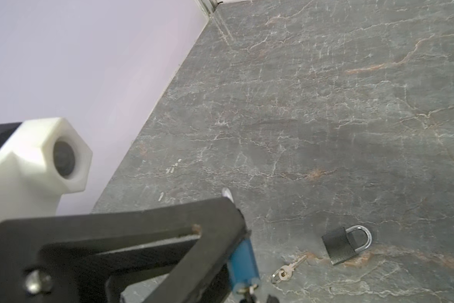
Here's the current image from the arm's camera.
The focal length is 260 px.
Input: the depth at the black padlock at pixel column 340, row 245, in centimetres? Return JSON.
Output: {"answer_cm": 28}
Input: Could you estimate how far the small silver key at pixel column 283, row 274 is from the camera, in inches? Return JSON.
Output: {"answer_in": 12}
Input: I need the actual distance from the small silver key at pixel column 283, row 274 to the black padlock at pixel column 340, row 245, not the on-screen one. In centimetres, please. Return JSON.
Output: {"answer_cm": 8}
